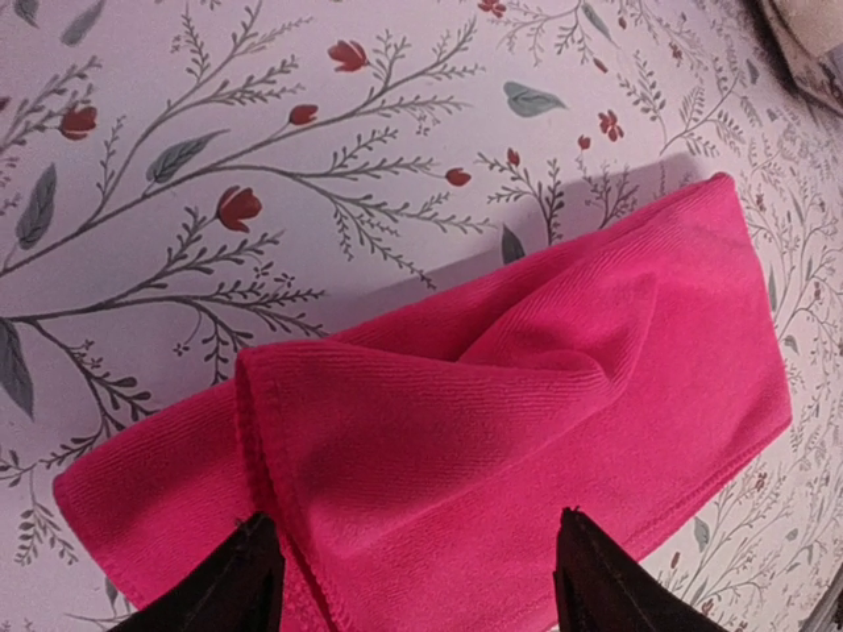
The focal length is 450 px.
tell me up or down in the wrist image to point at the hot pink towel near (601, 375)
1: up 2: down

1

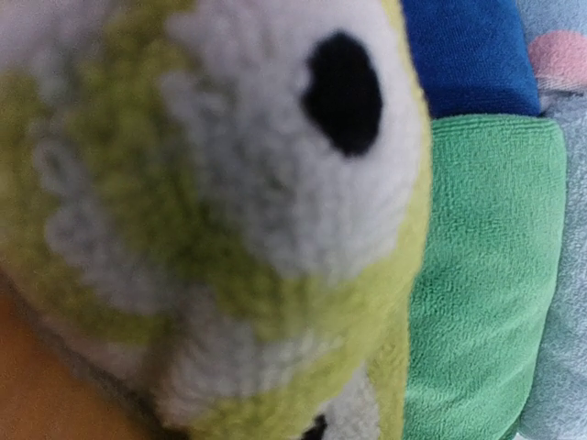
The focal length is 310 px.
tell me up or down in the wrist image to point at the green roll
1: up 2: down

1

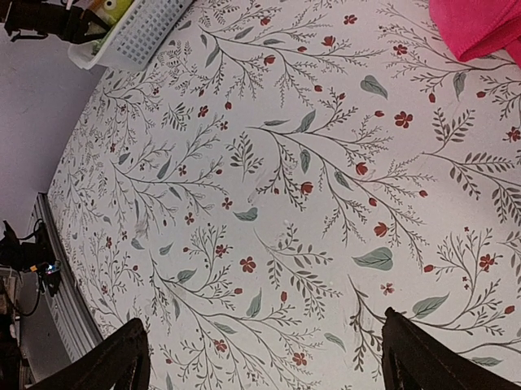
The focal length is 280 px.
tell me up or down in the wrist image to point at the towel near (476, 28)
1: up 2: down

1

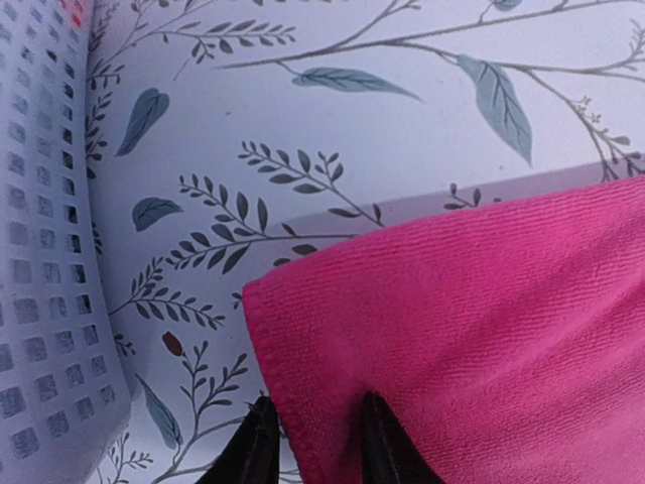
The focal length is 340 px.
tell me up or down in the wrist image to point at the towel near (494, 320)
1: up 2: down

1

